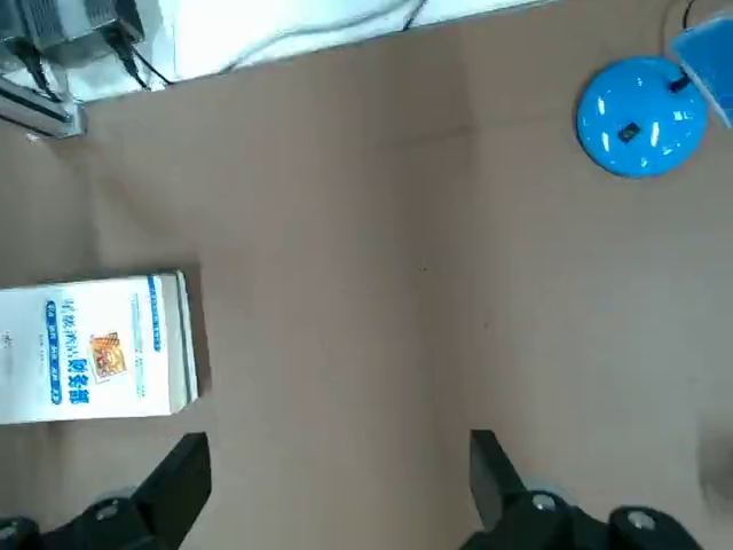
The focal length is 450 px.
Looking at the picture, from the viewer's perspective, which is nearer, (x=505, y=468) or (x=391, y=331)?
(x=505, y=468)

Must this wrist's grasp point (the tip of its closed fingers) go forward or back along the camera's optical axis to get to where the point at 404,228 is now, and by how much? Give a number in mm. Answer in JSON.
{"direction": "forward", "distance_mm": 398}

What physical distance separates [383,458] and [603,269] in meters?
0.356

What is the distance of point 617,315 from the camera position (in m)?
0.528

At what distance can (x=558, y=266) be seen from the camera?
1.753 feet

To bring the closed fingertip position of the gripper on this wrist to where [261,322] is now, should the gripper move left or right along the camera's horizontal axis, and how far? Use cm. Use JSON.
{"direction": "left", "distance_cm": 12.9}

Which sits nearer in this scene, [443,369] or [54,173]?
[443,369]

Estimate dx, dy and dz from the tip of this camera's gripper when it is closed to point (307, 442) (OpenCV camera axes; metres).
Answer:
(-0.069, 0.159, 0.414)

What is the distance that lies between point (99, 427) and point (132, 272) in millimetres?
219

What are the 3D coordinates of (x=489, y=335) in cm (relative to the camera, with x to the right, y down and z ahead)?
(14.9, 7.1, 54.4)

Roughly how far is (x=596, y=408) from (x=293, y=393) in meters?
0.373

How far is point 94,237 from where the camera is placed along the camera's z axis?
598mm

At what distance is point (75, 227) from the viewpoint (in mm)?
600

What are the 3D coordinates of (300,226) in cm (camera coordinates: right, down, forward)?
(-8.6, -6.5, 56.7)

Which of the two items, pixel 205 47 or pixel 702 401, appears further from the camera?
pixel 205 47

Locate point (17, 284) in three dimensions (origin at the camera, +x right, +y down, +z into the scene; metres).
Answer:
(-0.486, 0.011, 0.610)

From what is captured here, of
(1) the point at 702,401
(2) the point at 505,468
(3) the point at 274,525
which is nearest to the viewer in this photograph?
(2) the point at 505,468

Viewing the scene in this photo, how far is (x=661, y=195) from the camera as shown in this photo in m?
0.521

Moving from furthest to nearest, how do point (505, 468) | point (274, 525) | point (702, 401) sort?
1. point (274, 525)
2. point (702, 401)
3. point (505, 468)

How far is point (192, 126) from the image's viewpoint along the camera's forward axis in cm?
58.2

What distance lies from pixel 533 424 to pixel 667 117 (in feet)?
1.278

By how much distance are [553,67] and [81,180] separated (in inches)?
24.79

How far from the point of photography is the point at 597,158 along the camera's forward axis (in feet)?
1.708

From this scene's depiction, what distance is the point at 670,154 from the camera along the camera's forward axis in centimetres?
50.6

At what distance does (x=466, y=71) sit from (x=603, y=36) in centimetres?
16.4

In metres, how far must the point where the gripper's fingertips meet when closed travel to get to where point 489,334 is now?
0.419

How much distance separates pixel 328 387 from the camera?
1.857 ft
